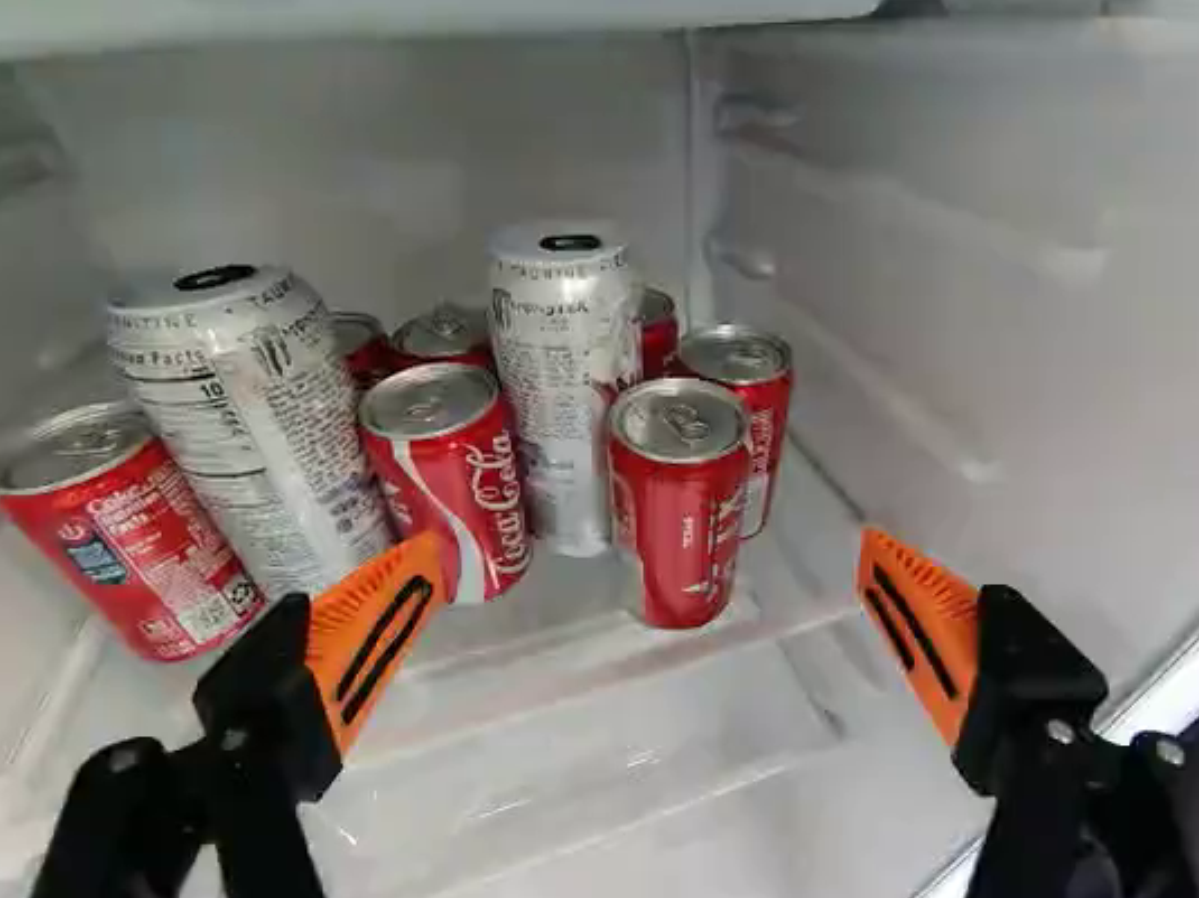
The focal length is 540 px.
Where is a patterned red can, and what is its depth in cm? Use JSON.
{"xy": [97, 493], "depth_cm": 18.4}
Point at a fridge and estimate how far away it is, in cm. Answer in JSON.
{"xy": [989, 135], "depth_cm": 18.7}
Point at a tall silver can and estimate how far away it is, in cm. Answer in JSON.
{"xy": [227, 350], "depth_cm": 17.0}
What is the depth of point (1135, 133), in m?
0.146
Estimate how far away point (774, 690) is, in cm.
39.9
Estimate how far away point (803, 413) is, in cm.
34.3
